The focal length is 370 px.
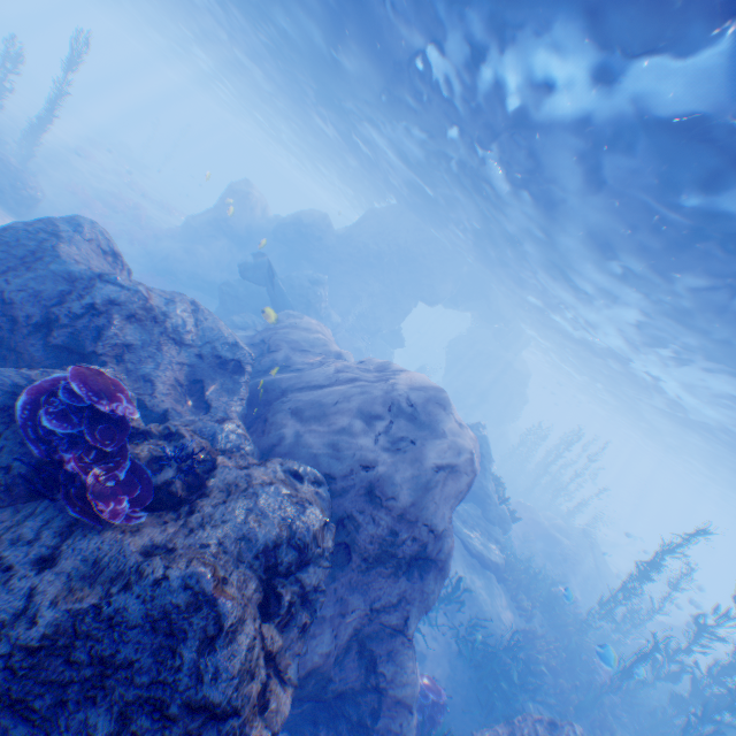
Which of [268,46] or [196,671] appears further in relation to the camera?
[268,46]

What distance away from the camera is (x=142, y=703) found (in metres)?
2.81

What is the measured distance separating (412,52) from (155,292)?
1035 cm

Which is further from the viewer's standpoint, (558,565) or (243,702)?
(558,565)

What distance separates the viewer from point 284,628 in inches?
157

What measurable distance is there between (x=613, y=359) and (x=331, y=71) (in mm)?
23527

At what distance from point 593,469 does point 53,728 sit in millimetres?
36438

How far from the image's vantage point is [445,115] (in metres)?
12.9

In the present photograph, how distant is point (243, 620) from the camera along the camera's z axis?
3477mm

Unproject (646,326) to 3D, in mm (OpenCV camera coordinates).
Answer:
(12433, -1871, 16406)

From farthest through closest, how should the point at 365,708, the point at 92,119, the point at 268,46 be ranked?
the point at 92,119 → the point at 268,46 → the point at 365,708

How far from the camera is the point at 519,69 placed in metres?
8.83

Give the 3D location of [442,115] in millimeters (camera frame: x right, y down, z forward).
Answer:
(2630, -8949, 13047)

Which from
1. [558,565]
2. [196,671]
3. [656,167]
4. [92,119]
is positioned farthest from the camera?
[92,119]

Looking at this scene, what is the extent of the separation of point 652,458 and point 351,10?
68.3 metres

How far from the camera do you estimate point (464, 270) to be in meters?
32.0

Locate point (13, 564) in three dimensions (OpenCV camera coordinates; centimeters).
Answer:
(-301, 166, 312)

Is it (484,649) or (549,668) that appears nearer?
(484,649)

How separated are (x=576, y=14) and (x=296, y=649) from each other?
36.0 ft

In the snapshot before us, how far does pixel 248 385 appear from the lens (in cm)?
961

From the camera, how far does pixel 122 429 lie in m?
4.23

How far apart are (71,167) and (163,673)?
34961 millimetres

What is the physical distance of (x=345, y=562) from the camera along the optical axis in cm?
604
